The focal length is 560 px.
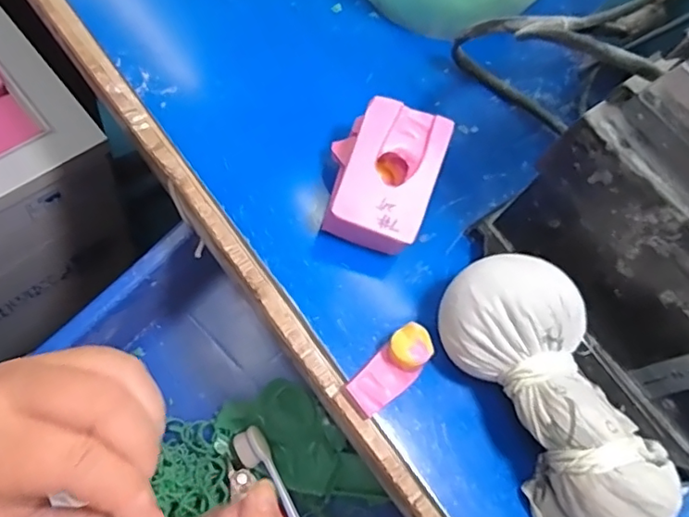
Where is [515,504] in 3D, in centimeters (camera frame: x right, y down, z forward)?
(7.8, 11.4, 27.5)

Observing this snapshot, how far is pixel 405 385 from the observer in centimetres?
28.3

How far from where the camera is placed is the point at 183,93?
0.331 meters

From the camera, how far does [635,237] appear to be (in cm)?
24.7

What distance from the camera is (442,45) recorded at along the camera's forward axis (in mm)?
387

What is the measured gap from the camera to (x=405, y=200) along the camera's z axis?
11.55 inches

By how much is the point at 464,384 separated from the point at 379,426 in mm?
49

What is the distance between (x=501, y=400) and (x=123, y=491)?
0.607ft

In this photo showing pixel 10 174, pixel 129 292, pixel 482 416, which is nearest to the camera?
pixel 482 416

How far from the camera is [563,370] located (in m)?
0.263

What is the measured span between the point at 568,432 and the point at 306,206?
16.5 centimetres

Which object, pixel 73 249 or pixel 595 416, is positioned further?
pixel 73 249

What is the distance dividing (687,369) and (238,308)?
278 mm

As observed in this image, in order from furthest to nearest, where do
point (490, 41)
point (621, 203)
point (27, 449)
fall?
point (490, 41)
point (621, 203)
point (27, 449)

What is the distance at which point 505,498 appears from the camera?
0.276m

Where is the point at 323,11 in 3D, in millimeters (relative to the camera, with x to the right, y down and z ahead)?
(-15, -166, 378)

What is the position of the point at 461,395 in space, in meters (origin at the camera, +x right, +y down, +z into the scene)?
(0.057, 0.067, 0.290)

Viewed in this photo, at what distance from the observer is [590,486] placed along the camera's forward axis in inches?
9.57

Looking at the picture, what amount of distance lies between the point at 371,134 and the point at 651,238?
133 millimetres

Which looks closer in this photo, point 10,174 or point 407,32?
point 407,32

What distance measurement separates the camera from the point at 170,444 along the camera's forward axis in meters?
0.391

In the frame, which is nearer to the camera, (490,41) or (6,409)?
(6,409)
